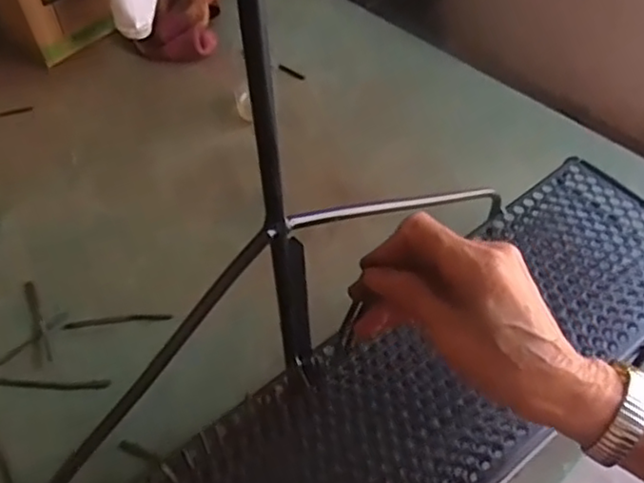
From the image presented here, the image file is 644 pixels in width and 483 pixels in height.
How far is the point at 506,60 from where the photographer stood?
194.3 centimetres

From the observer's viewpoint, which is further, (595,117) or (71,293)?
(595,117)

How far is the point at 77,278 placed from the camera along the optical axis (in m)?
0.624

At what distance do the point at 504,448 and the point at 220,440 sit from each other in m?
0.185

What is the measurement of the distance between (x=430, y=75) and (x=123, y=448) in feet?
1.688

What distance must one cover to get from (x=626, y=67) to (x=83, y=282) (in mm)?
1510

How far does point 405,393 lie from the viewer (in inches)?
17.86

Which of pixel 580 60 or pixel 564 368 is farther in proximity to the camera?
pixel 580 60

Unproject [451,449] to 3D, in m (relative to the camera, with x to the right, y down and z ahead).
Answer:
(0.085, 0.136, 0.431)

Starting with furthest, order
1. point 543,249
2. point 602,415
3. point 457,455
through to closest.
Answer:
point 543,249
point 457,455
point 602,415

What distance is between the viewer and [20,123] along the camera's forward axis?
74.5 cm

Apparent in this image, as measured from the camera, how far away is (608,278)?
1.657ft

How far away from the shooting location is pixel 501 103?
2.444 ft

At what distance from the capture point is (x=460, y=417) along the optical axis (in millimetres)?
443

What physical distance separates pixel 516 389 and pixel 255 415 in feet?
0.579

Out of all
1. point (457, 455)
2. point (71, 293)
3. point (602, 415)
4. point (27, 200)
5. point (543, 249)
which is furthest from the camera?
point (27, 200)

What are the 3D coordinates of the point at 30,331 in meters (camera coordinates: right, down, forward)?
(-0.265, 0.082, 0.585)

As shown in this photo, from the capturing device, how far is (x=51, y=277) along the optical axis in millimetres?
623

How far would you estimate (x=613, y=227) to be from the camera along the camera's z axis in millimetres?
536

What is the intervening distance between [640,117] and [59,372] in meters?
1.564

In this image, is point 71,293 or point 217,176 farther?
point 217,176

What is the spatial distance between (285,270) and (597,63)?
1.609 metres

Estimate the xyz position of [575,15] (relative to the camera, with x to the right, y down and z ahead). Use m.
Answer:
(0.648, -0.577, 1.693)
